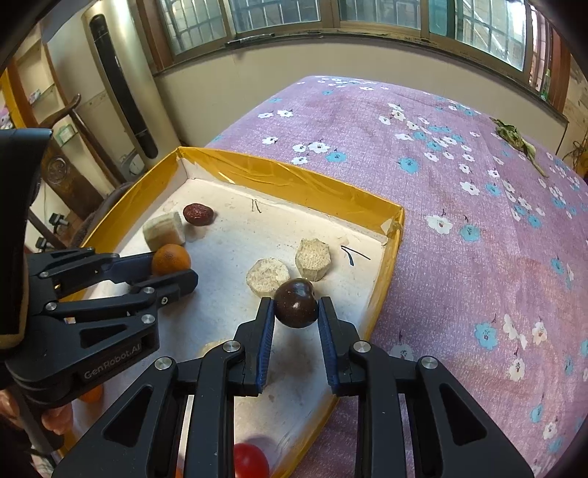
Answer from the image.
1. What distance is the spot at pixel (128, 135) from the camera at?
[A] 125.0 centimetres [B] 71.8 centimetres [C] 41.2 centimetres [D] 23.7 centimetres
A
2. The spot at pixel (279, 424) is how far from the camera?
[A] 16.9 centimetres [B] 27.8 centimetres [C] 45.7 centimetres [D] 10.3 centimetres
D
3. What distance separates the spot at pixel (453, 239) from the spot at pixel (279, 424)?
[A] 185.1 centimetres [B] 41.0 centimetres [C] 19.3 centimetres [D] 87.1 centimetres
C
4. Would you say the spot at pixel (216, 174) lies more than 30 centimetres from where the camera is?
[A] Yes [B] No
B
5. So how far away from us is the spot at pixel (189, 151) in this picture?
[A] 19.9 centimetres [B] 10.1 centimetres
A
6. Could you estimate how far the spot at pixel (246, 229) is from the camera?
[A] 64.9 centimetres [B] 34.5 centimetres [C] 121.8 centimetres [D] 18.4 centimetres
D
